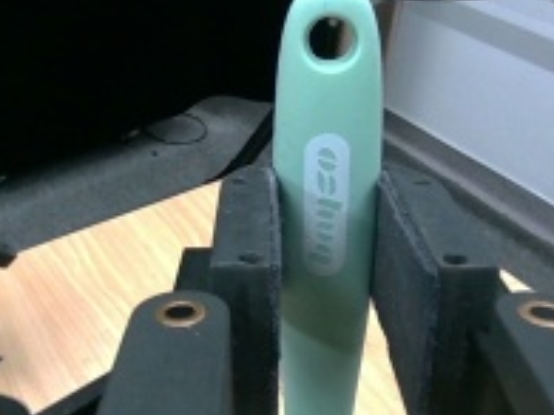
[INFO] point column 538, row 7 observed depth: 1.437 m
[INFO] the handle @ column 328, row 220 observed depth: 0.100 m
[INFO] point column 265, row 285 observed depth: 0.076 m
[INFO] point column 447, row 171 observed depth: 1.842 m
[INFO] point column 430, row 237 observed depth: 0.081 m
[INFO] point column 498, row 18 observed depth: 1.528 m
